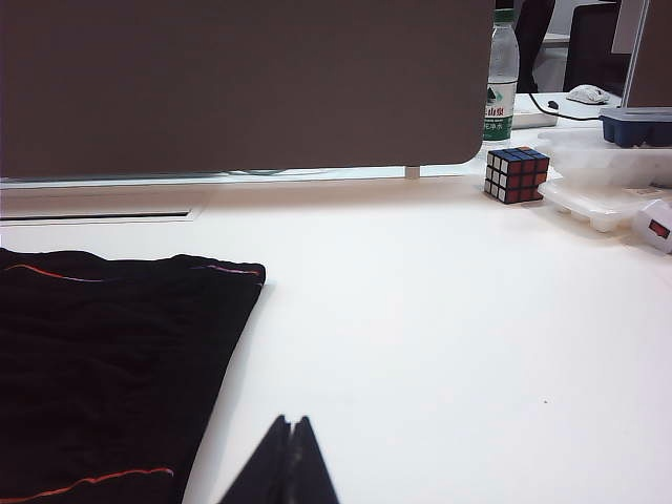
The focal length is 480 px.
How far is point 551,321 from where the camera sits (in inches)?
15.59

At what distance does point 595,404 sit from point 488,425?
0.075 m

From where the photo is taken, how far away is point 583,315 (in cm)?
40.2

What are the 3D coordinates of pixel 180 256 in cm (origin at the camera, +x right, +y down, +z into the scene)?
(-16.5, 0.6, 48.6)

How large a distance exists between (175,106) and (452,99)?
390mm

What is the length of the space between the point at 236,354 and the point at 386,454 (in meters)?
0.146

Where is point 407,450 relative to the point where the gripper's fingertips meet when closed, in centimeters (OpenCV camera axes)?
(4.8, 8.3, 19.0)

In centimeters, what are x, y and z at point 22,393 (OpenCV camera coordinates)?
(-21.2, 9.5, 31.8)

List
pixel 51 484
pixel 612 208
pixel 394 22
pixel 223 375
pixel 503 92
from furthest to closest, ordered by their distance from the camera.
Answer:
pixel 503 92, pixel 394 22, pixel 612 208, pixel 223 375, pixel 51 484

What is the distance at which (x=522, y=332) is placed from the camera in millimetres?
384

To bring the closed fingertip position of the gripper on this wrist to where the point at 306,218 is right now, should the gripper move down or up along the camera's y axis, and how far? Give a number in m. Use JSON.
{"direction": "up", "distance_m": 0.078}

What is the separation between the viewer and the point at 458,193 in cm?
67.2

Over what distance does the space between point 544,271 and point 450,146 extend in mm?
295

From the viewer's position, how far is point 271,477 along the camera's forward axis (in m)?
0.085

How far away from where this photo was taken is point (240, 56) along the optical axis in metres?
0.641

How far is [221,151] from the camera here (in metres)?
0.715

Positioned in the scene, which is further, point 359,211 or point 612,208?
point 359,211

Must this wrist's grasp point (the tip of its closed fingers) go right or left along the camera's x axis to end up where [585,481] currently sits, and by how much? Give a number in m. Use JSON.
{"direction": "right", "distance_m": 0.143}

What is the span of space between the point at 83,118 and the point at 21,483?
57.6cm

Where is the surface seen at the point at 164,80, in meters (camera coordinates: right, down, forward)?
(-0.245, -0.234, 0.660)

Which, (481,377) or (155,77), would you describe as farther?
(155,77)

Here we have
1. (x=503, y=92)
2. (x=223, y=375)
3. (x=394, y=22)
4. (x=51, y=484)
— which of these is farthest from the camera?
(x=503, y=92)

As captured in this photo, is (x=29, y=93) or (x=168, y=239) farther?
(x=29, y=93)

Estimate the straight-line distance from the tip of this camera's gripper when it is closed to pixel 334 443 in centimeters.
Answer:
21.3

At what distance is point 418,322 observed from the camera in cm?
40.2

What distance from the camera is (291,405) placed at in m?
0.323

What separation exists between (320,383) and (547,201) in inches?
17.39
